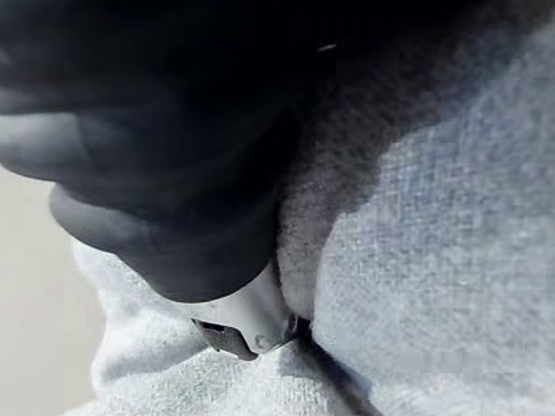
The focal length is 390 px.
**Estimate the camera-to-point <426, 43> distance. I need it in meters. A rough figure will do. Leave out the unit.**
0.06

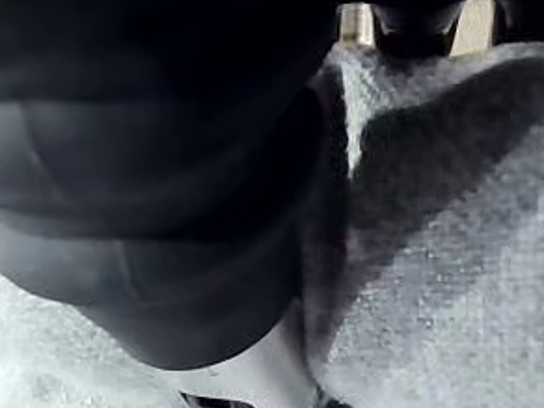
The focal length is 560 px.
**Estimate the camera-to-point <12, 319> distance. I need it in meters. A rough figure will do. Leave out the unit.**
0.11

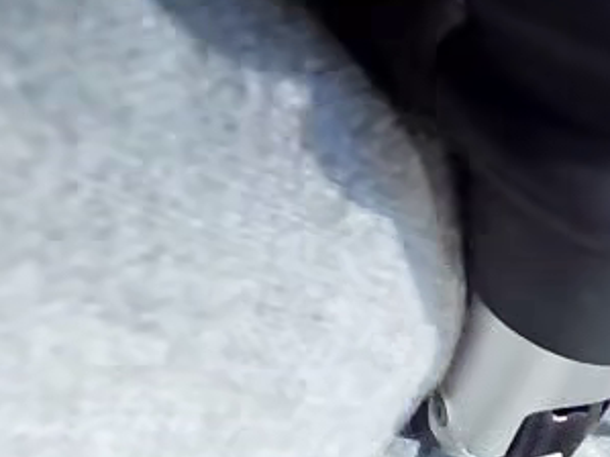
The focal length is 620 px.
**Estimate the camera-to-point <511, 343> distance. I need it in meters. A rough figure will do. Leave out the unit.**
0.07

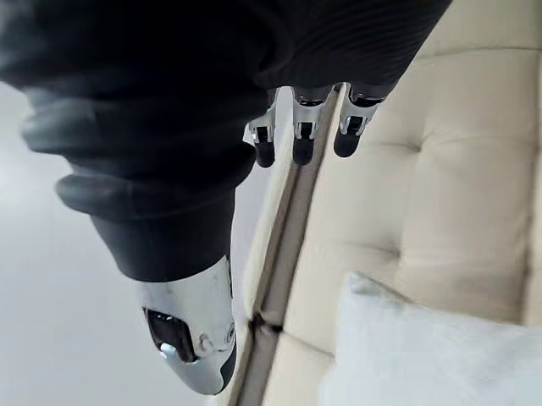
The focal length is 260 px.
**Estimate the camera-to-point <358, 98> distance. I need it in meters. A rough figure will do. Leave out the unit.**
0.12

